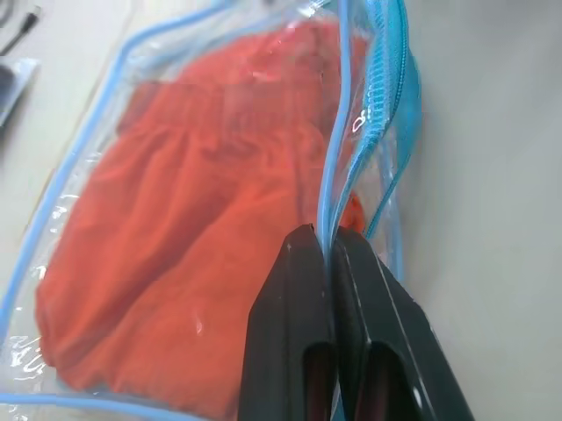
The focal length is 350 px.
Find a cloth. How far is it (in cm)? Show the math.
Pixel: (186, 210)
Edge pixels: (120, 392), (265, 34)
Size in pixels = √((265 − 120)² + (392 − 34)²) = 386 px
Physical size ≈ 18.3 cm
Depth = focal length × physical size ÷ size in pixels = 350 × 18.3 ÷ 386 = 16.6 cm
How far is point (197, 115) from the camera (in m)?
0.182
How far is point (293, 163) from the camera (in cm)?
14.7
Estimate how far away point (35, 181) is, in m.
0.306
